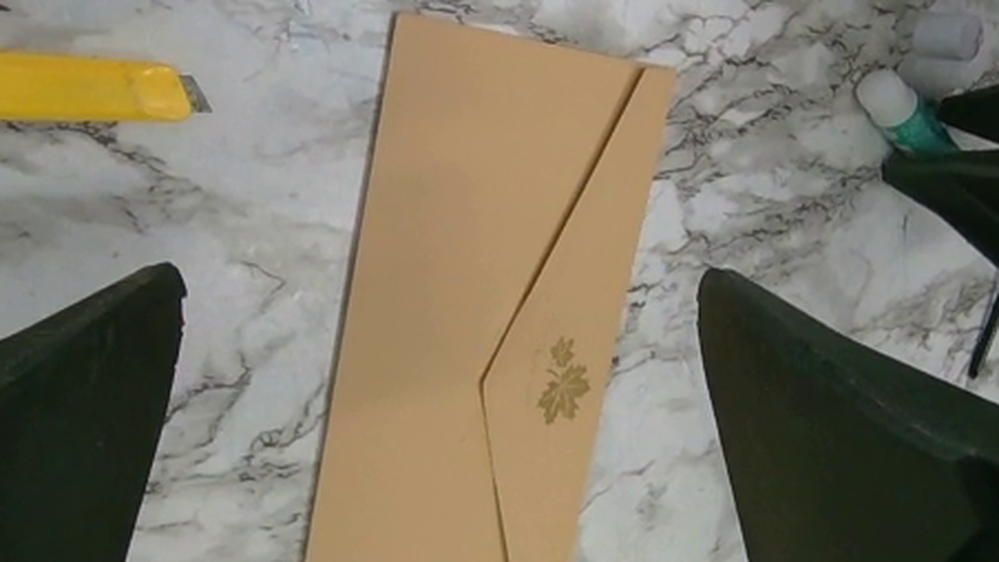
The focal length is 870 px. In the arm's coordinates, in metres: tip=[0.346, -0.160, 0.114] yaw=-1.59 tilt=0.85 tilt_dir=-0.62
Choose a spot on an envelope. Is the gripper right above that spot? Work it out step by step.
Envelope: at (518, 147)
Where the gripper would land: (249, 184)
Error right in the picture ≈ 0.086 m
Error up in the picture ≈ 0.002 m
Picture right, in the arm's axes = (cos(yaw), sin(yaw)) = (cos(-1.59), sin(-1.59)) = (-0.019, -1.000)
Picture up, in the arm's axes = (-sin(yaw), cos(yaw)) = (1.000, -0.019)
Move = error right · picture right + error up · picture up = 0.086 · (-0.019, -1.000) + 0.002 · (1.000, -0.019) = (0.000, -0.086) m
New position = tip + move = (0.346, -0.160) + (0.000, -0.086) = (0.346, -0.246) m
Length of the move = √(0.000² + (-0.086)²) = 0.086 m
Lined up (within 0.02 m)? 0.086 ≥ 0.02, so no
